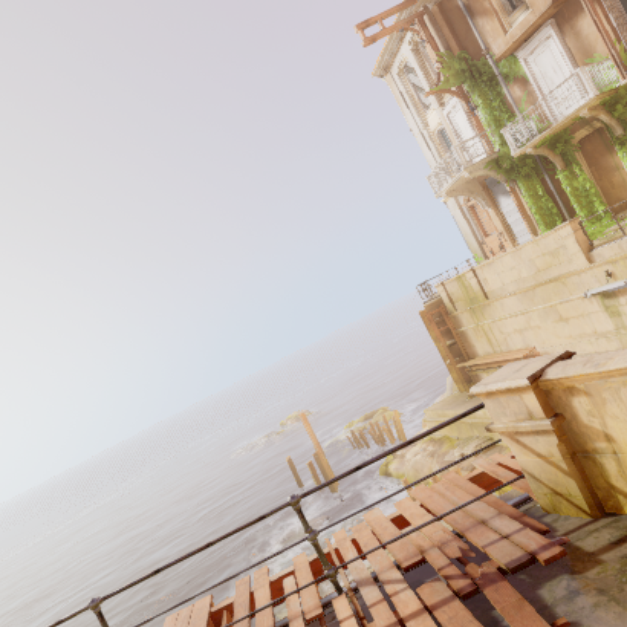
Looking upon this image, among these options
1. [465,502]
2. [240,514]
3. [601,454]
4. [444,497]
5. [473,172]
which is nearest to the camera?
[601,454]

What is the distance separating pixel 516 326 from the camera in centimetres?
2103

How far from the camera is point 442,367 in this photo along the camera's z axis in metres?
59.2

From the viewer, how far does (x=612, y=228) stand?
2068cm

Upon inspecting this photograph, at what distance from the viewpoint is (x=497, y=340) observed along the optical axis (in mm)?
22355

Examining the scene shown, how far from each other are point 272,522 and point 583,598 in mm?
31998

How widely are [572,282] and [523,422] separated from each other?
51.1 ft

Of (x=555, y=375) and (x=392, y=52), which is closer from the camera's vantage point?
(x=555, y=375)

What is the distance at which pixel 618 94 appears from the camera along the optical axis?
19601 millimetres

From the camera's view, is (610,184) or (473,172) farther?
(473,172)

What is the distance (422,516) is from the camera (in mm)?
4877

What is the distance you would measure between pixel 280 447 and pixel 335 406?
13.6m

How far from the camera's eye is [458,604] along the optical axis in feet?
10.9

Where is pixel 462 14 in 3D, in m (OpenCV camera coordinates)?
(6.22, -12.75, 23.72)

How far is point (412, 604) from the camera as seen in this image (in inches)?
138

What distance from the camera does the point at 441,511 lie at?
4.78m

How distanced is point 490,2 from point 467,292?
37.9 ft

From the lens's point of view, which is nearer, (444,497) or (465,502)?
(465,502)

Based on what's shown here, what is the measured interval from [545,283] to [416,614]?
57.1 feet

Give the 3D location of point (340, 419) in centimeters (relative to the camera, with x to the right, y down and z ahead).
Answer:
(287, 1286, 5749)

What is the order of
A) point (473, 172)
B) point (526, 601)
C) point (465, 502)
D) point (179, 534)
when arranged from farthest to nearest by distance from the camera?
point (179, 534) > point (473, 172) > point (465, 502) > point (526, 601)

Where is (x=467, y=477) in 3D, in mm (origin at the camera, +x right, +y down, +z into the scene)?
(1641, 1824, 5399)

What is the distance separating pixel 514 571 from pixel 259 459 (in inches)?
2221
